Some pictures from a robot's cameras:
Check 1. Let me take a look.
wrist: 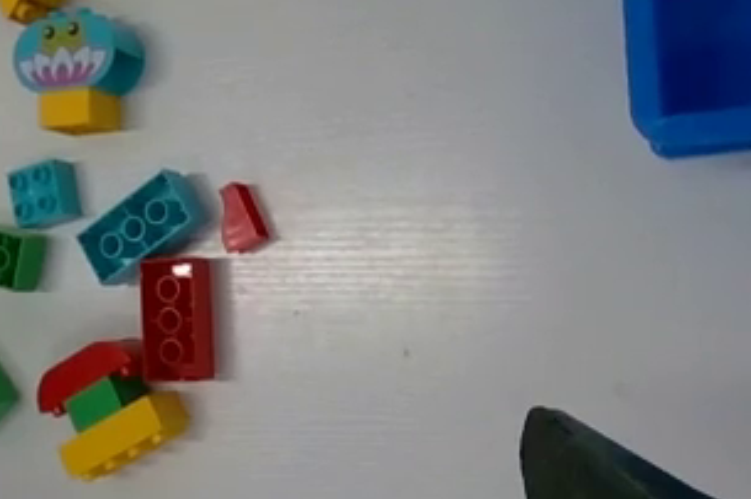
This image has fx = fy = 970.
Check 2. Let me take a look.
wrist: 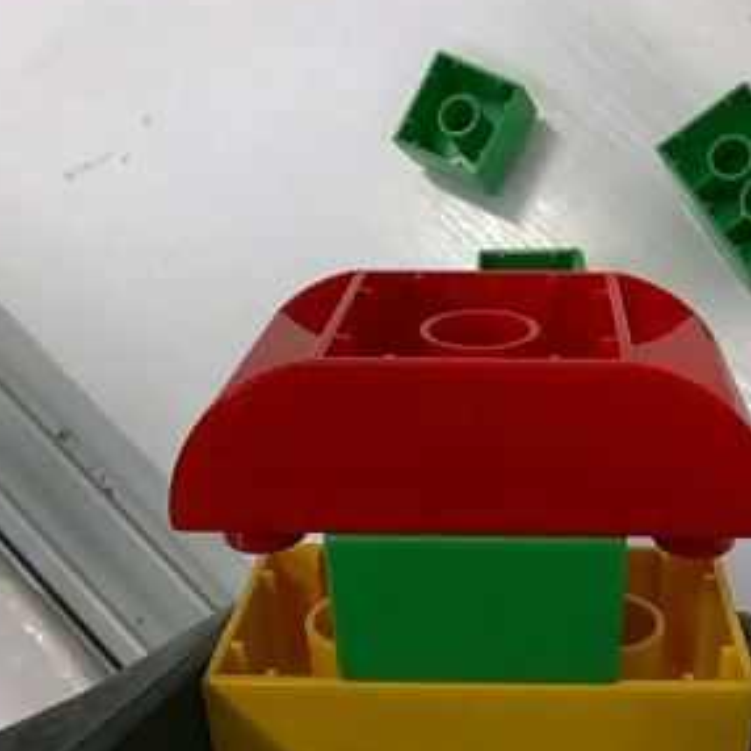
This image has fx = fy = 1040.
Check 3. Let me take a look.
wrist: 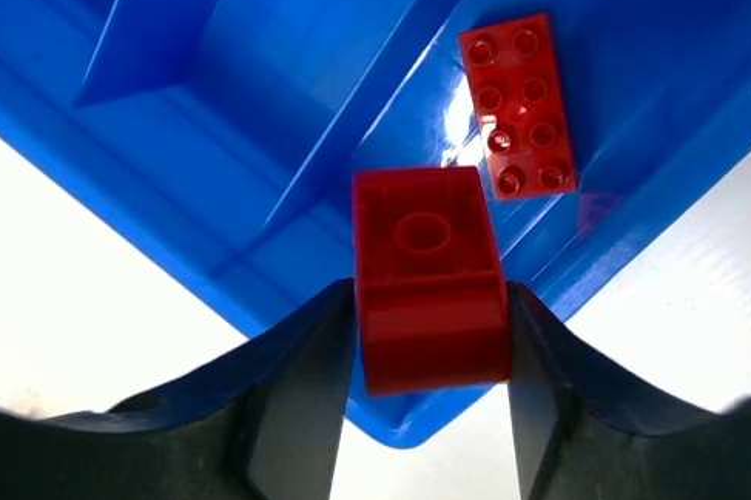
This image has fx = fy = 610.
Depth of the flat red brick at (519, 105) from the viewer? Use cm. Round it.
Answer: About 21 cm
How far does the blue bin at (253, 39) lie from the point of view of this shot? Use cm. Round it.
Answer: About 25 cm
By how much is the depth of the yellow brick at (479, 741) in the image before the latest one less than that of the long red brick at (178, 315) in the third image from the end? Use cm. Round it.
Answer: 38 cm
